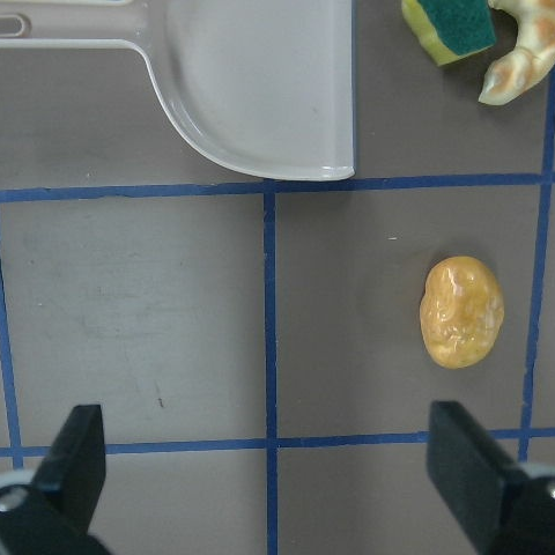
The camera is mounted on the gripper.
[request] How far must the end effector move forward until its tips are level with the beige dustpan at pixel (252, 81), in cm?
[reply] 32
